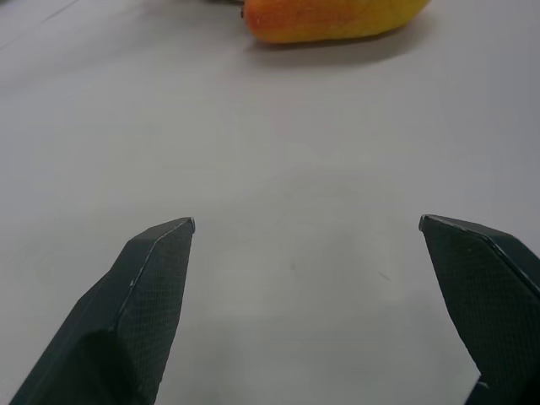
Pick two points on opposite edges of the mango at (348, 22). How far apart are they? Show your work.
Real span ≈ 9.8 cm
Edge pixels: (245, 22), (408, 22)
Span in pixels = 408 - 245 = 163 px
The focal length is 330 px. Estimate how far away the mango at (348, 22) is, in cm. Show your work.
Depth = focal length × real span / span in pixels = 330 × 9.8 / 163 = 19.8 cm
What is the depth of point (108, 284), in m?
0.063
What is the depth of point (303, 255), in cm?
13.7
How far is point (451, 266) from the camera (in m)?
0.084
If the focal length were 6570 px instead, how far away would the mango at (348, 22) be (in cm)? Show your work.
Depth = focal length × real span / span in pixels = 6570 × 9.8 / 163 = 395.0 cm
